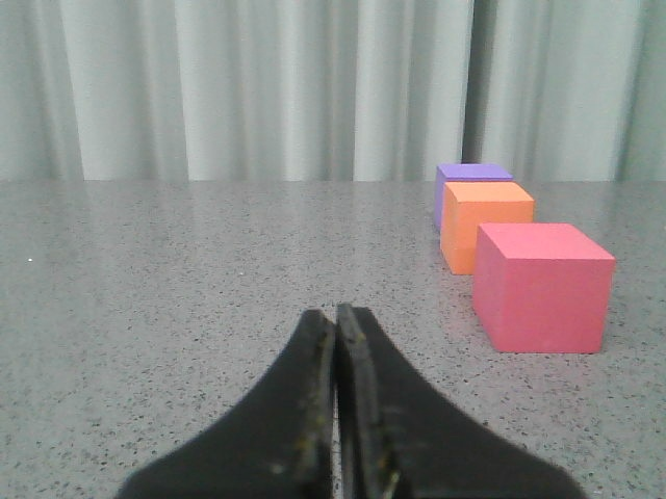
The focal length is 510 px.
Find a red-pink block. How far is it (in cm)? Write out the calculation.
Position in the image: (542, 274)
Edges: (473, 286), (610, 289)
Size in pixels = √((610 - 473)² + (289 - 286)²) = 137 px
Real size ≈ 8.2 cm
Depth = focal length × real size / size in pixels = 510 × 8.2 / 137 = 30.5 cm
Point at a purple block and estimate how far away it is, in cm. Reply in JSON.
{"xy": [468, 172], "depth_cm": 49.2}
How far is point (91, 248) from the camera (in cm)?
46.5
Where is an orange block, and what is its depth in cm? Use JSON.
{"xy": [472, 203], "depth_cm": 39.1}
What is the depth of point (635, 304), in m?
0.36
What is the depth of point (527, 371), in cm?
28.5
